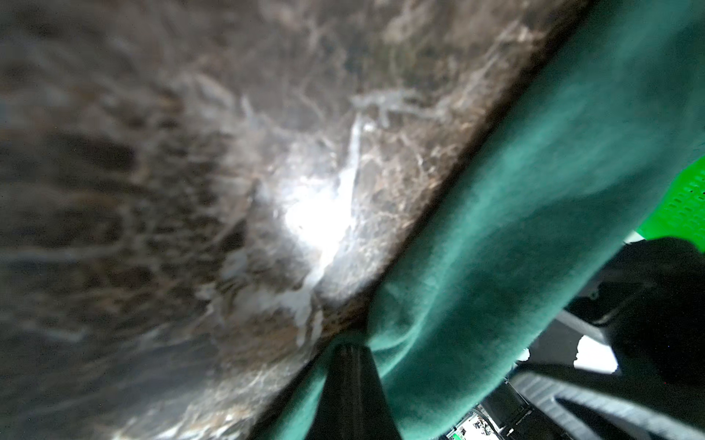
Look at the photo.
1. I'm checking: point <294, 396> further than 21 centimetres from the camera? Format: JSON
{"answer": false}
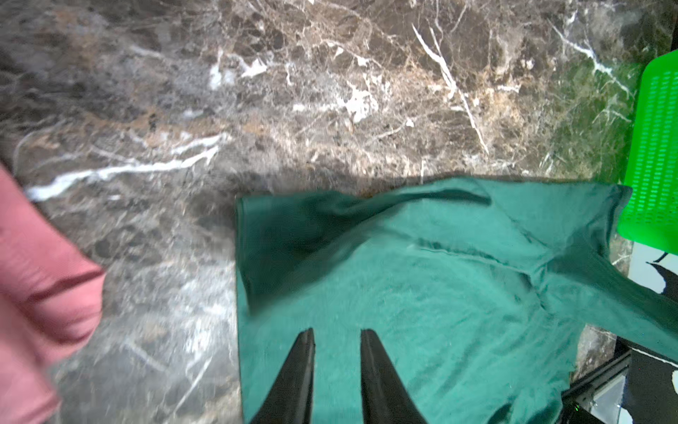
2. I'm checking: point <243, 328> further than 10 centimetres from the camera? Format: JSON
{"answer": true}
